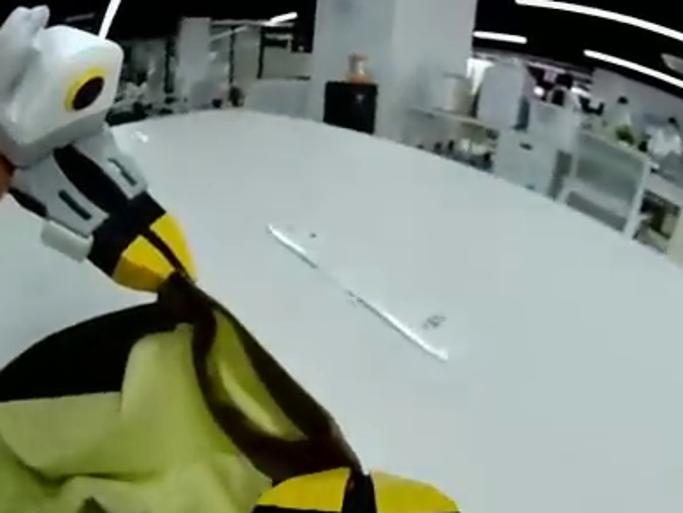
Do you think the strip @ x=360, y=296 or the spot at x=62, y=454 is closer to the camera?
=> That's the spot at x=62, y=454.
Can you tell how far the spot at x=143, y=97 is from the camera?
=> About 4.545 m.
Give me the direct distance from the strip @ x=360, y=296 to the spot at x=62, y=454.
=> That's roughly 0.280 m.
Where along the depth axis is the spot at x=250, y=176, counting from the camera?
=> That's 0.678 m.
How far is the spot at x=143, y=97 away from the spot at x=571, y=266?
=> Straight line: 5.726 m.
